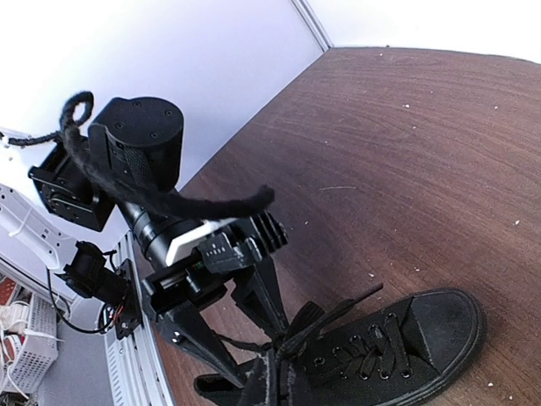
* **measured depth of the surface at (75, 166):** 236 millimeters
* **the surface at (139, 80) observed depth:** 572 millimeters
* **camera range to the surface at (513, 201):** 229 millimeters
